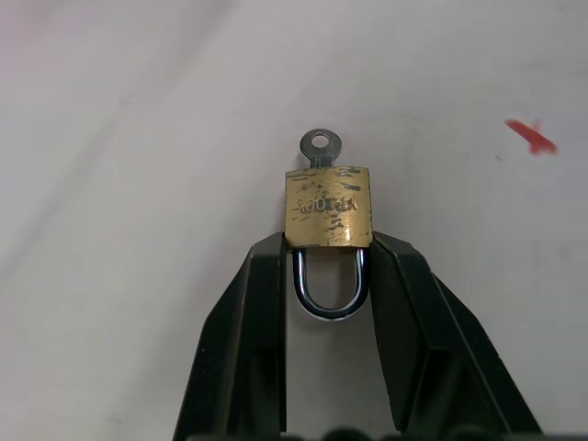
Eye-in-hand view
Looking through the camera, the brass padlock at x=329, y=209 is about 9.4 centimeters away.
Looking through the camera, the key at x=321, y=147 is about 11.3 centimeters away.
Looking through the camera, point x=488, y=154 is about 11.2 centimeters away.
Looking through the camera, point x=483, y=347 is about 6.3 centimeters away.
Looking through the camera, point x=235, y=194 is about 11.5 centimeters away.
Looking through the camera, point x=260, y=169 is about 11.6 centimeters away.
